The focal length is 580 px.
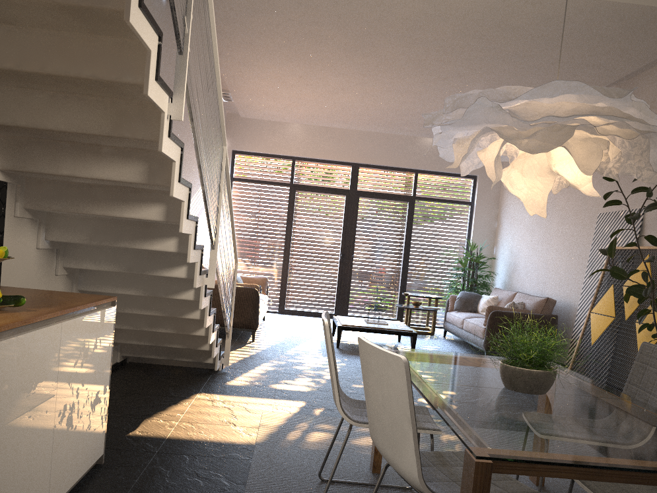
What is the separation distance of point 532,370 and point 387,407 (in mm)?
753

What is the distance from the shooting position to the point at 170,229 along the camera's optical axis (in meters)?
3.52

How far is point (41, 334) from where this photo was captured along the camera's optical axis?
215 cm

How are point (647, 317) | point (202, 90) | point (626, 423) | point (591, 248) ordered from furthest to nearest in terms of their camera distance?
point (591, 248) > point (647, 317) > point (202, 90) > point (626, 423)

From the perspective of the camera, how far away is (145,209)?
10.6 ft

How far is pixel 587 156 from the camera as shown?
85.7 inches

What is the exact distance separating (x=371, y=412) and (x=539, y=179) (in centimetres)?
112

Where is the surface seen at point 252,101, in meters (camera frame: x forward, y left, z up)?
(9.13, 1.17, 2.23)

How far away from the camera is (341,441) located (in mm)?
3741

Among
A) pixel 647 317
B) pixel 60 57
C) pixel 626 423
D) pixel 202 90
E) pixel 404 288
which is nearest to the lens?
pixel 626 423

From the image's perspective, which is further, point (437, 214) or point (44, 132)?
point (437, 214)

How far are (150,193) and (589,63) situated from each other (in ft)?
16.3

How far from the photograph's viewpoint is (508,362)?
242cm

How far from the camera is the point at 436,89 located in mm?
7576

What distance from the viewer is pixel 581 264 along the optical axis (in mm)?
7483

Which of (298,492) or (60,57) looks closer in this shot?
(60,57)

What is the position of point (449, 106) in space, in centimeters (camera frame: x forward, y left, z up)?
(224, -46, 53)

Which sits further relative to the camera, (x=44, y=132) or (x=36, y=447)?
(x=44, y=132)

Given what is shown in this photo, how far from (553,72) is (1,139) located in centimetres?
561

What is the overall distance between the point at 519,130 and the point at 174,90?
1.48 m

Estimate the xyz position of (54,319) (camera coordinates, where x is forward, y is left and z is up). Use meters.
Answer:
(2.31, 1.09, -0.29)

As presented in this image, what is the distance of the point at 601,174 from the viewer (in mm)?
2673

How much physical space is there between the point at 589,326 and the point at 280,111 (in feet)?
18.7
